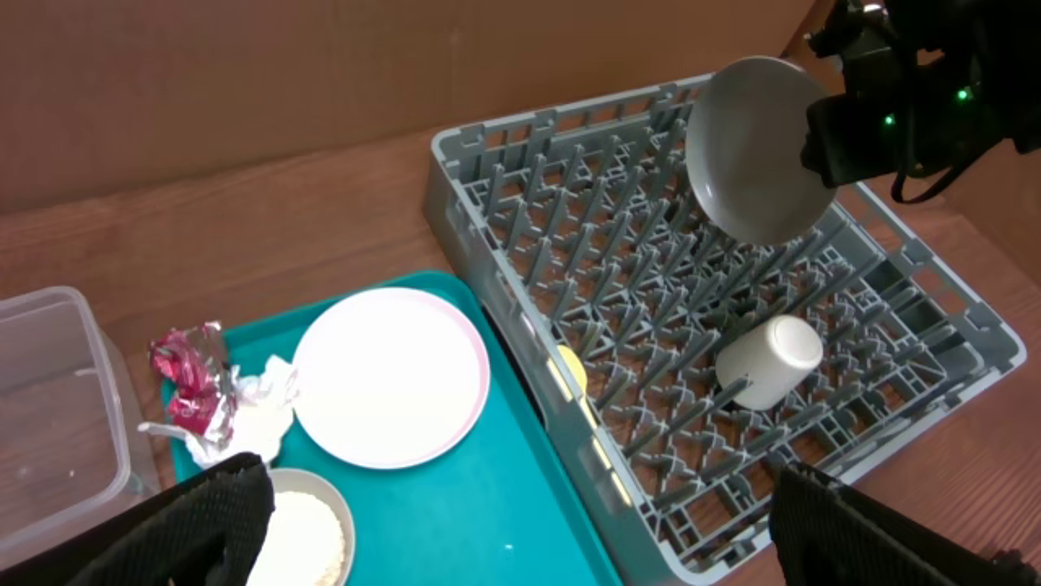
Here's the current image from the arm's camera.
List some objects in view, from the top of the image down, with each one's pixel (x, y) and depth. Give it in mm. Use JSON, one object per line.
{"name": "gray dish rack", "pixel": [579, 230], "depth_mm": 587}
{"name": "white mug", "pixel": [779, 354], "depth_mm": 479}
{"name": "yellow object", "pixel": [573, 362], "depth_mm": 511}
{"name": "white plate", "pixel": [389, 378], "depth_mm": 519}
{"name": "crumpled red foil wrapper", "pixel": [204, 402], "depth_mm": 438}
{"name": "crumpled white napkin", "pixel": [264, 414], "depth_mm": 456}
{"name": "clear plastic container", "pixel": [74, 458], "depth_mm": 441}
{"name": "teal placemat", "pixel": [500, 507], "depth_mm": 477}

